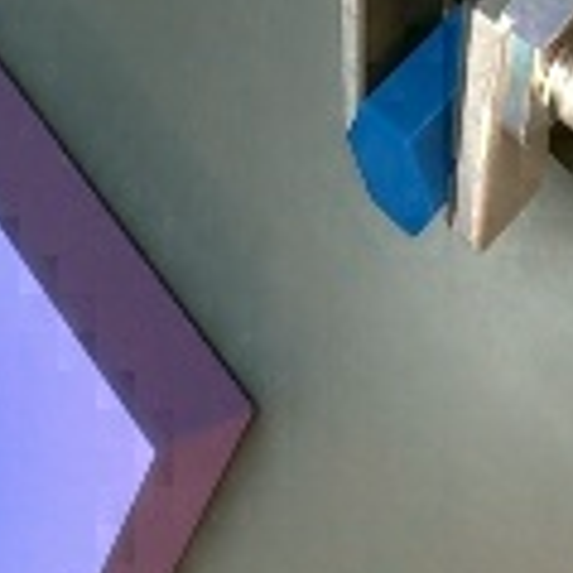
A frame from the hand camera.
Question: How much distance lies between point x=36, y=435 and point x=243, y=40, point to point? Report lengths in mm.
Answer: Approximately 119 mm.

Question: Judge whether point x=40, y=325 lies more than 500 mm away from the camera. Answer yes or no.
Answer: No

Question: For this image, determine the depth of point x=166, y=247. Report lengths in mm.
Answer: Point x=166, y=247 sits about 288 mm away.

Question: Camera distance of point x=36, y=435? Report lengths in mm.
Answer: 251 mm or so.

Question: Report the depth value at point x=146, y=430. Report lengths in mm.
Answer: It's 228 mm away.

